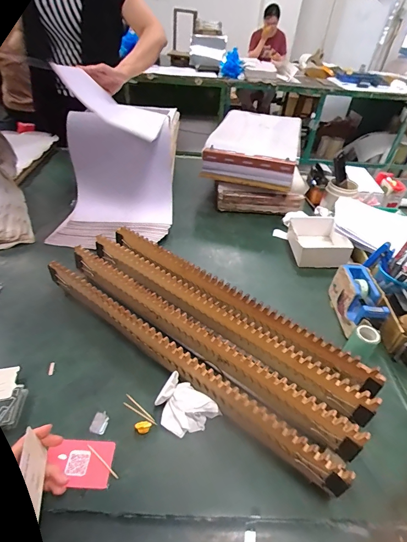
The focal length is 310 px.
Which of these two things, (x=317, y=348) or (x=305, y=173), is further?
(x=305, y=173)

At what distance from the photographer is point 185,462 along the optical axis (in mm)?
419

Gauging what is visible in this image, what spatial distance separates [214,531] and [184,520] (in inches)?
1.44

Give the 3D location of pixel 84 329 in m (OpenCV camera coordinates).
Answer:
(-0.213, 0.105, 0.566)

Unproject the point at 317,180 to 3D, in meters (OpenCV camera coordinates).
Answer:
(0.381, -0.302, 1.049)

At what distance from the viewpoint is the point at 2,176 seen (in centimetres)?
81.7

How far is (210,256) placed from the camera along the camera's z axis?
74.8cm

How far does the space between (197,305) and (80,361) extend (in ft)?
0.702

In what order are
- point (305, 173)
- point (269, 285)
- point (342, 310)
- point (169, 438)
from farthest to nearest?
point (305, 173) > point (269, 285) > point (342, 310) > point (169, 438)

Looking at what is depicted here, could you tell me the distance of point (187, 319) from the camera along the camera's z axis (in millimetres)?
503

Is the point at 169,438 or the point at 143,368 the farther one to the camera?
the point at 143,368

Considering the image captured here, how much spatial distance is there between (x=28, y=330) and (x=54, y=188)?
0.567 metres

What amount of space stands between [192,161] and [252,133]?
0.779 feet

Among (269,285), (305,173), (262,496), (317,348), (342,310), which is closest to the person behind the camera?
(262,496)

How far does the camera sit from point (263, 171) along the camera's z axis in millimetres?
856

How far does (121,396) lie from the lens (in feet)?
1.546

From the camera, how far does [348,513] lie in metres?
0.389

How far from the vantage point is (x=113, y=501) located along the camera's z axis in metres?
0.380

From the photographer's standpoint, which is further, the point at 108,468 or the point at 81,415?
the point at 81,415

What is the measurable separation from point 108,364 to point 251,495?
10.93 inches

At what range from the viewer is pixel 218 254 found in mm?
753

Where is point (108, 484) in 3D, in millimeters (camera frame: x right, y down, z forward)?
(-118, 265, 390)

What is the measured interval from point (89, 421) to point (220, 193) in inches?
26.11
